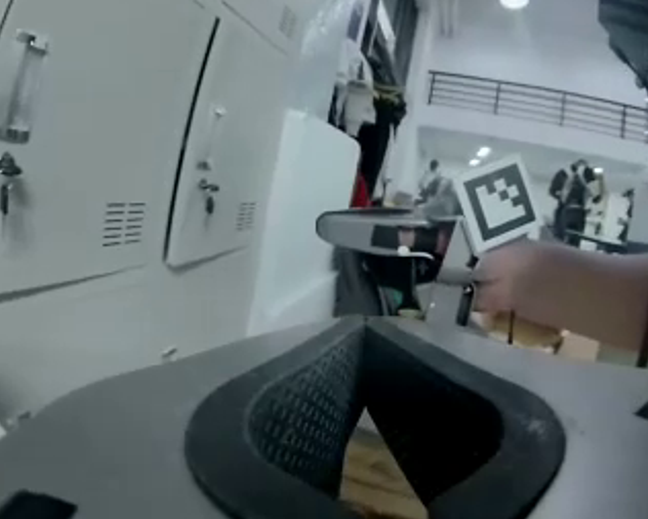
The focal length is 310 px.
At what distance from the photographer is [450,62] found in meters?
4.753

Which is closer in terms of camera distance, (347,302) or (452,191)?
(452,191)

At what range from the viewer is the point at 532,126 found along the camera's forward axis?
456.3 centimetres

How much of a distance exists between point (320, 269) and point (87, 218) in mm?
802

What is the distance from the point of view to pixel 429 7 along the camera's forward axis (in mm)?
3973

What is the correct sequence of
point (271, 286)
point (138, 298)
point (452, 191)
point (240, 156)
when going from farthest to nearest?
point (271, 286) > point (240, 156) > point (138, 298) > point (452, 191)

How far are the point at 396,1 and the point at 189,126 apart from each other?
4.671 meters

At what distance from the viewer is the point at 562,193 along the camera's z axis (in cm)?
321.5

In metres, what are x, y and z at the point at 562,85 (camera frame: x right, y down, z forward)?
(4.438, -2.964, 4.105)

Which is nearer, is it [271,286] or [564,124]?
[271,286]

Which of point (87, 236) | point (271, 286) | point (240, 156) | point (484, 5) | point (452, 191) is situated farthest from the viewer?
point (484, 5)

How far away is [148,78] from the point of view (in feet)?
1.160

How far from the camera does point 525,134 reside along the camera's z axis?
464.8 centimetres

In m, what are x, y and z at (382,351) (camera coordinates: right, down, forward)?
(0.019, 0.031, 0.104)

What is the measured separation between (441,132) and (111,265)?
586.3 cm

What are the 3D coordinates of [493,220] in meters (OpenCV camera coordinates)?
(0.134, -0.026, 0.225)

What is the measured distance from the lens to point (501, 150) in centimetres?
493.6

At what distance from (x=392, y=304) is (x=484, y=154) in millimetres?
5076

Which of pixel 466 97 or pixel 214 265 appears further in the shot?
pixel 466 97

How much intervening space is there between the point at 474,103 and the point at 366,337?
616.0cm

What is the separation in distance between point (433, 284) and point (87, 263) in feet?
1.393

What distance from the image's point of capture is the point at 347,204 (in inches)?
45.75

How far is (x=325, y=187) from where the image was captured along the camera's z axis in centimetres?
94.3
